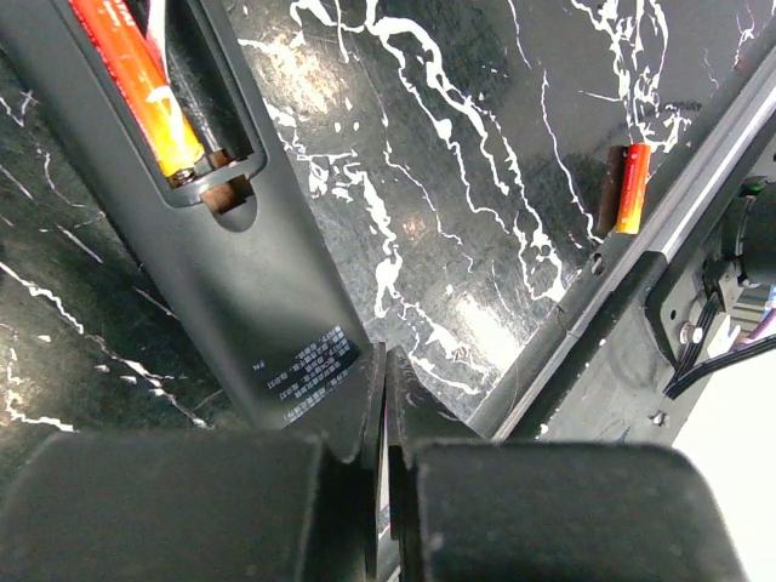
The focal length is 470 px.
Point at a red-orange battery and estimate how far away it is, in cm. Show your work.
Pixel: (637, 166)
Opposite edges: (626, 233), (640, 143)
Span in pixels = √((640 − 626)² + (233 − 143)²) = 91 px
Actual span ≈ 4.4 cm
Depth = focal length × actual span ÷ span in pixels = 470 × 4.4 ÷ 91 = 22.7 cm
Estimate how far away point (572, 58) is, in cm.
20.2
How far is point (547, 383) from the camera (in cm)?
24.5
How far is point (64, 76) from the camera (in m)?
0.092
